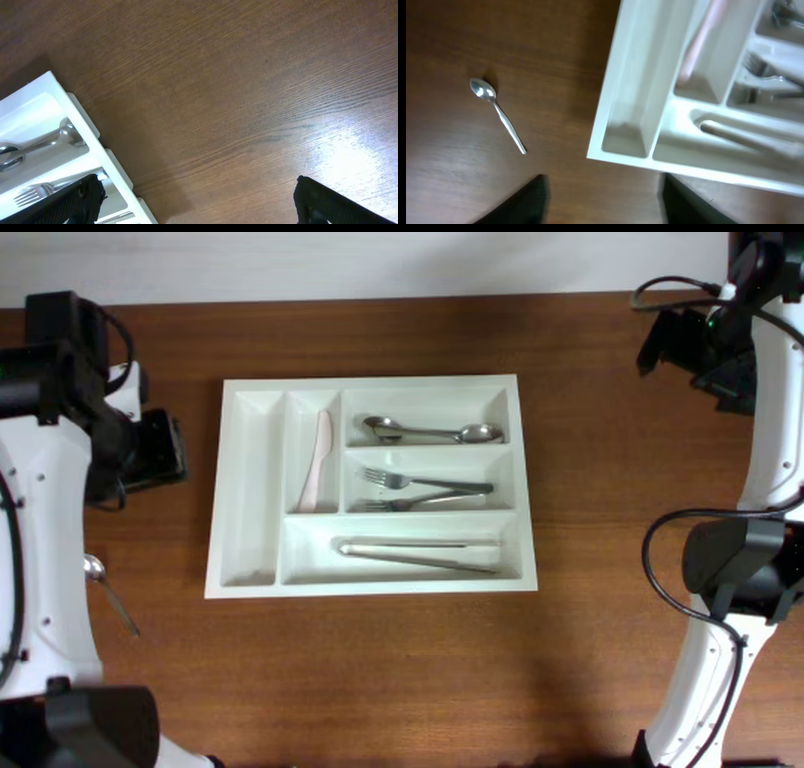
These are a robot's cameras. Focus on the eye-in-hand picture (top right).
1. Should the hand be moved left or right to match up with the tray at column 620, row 118? Answer in a sentence.
The side of the gripper that the tray at column 620, row 118 is on is the right.
2. What's the approach distance from the fingertips to the tray at column 620, row 118? Use centimetres. Answer in a sentence.
The forward offset of the tray at column 620, row 118 from the gripper's fingertips along the gripper's pointing direction is 22.4 cm.
